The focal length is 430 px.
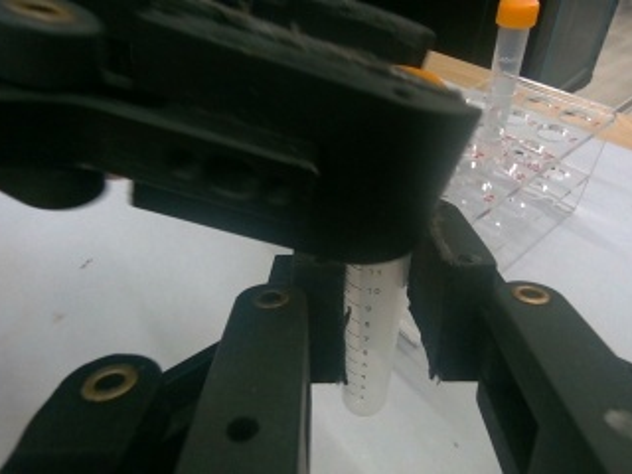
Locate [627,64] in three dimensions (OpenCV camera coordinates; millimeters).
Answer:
(1570, -873, 2045)

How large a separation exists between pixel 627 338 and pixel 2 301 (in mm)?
338

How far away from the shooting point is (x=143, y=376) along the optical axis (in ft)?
0.229

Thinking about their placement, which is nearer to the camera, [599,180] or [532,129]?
[532,129]

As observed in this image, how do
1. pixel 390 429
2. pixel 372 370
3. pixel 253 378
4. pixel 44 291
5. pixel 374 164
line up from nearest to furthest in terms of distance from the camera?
pixel 374 164 < pixel 253 378 < pixel 372 370 < pixel 390 429 < pixel 44 291

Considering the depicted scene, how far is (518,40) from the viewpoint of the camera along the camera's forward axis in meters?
0.229

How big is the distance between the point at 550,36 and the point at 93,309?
152.2cm

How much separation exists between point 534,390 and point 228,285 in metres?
0.206

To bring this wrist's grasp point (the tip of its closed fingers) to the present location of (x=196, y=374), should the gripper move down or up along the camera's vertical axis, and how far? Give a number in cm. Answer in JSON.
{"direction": "down", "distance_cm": 1.9}

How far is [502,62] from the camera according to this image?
0.237 meters

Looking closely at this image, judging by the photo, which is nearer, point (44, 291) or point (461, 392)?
point (461, 392)

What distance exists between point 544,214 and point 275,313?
24.5 centimetres

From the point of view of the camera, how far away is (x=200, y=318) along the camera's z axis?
0.777 feet

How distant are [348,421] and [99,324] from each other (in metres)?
0.144

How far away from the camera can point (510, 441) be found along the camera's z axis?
78mm

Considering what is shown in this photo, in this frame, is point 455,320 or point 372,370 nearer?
point 455,320

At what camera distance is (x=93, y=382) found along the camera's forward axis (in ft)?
0.225

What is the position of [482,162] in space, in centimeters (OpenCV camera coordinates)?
(8.3, -3.7, 20.8)

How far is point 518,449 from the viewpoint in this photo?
75 millimetres

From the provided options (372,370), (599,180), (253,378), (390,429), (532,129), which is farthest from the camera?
(599,180)

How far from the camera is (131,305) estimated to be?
0.247 m

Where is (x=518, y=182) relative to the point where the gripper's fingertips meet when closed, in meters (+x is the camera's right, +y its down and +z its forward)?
(0.077, -0.032, 0.080)

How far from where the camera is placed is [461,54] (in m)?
1.286

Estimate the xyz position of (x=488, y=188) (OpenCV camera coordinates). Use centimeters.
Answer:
(7.9, -2.2, 19.2)

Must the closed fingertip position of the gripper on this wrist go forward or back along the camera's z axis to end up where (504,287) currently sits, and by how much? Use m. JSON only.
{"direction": "back", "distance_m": 0.024}

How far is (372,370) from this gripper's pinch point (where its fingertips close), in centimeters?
3.6

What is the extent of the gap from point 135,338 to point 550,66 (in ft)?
5.370
